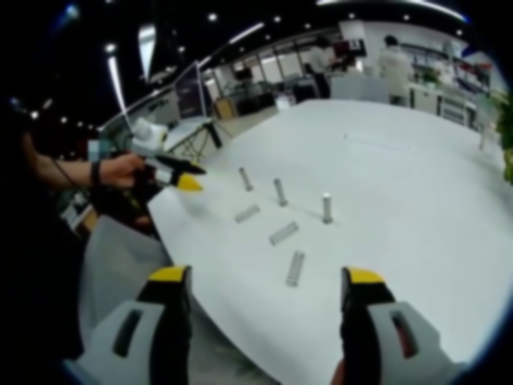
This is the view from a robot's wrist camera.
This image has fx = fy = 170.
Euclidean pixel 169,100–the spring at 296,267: 6569 mm
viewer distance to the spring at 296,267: 229 mm
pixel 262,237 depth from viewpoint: 290 mm
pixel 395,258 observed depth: 180 mm
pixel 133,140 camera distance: 253 mm
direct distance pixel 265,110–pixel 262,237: 5035 mm
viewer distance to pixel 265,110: 4586 mm
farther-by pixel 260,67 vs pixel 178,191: 4327 mm
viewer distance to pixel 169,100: 4620 mm
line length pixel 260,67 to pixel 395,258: 6662 mm
